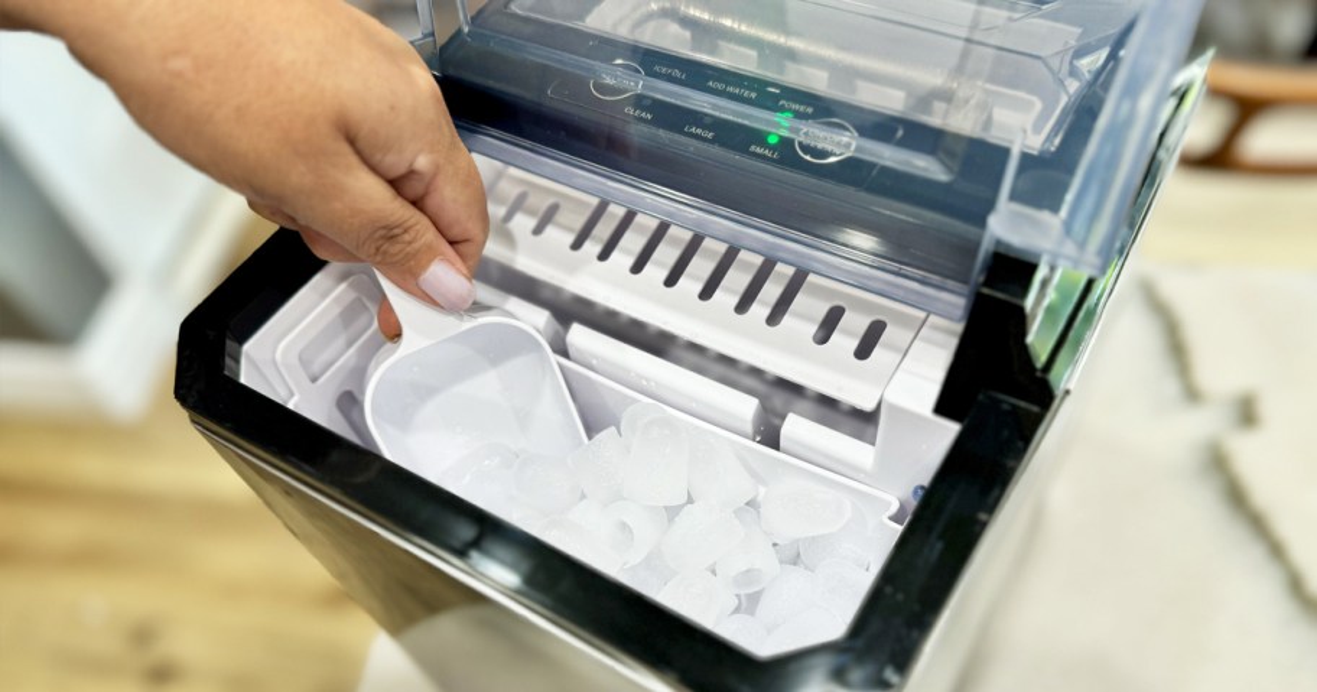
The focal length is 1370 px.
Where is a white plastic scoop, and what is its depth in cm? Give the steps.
Pixel: (465, 389)
Edges: (370, 372), (575, 406)
Size in the image = √((575 − 370)² + (406 − 372)²) = 208 px
Real size ≈ 7.3 cm
Depth = focal length × real size ÷ size in the image = 1370 × 7.3 ÷ 208 = 48.1 cm
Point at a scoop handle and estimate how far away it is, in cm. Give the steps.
Pixel: (419, 317)
Edges: (374, 272), (446, 337)
Size in the image = √((446 − 374)² + (337 − 272)²) = 97 px
Real size ≈ 3.3 cm
Depth = focal length × real size ÷ size in the image = 1370 × 3.3 ÷ 97 = 46.6 cm
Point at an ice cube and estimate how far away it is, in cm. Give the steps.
Pixel: (802, 510)
Edges: (760, 510), (849, 509)
Size in the image = √((849 − 760)² + (510 − 509)²) = 89 px
Real size ≈ 2.9 cm
Depth = focal length × real size ÷ size in the image = 1370 × 2.9 ÷ 89 = 44.6 cm
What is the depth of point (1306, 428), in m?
0.630
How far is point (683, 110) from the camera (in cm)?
44.6
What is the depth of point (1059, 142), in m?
0.407
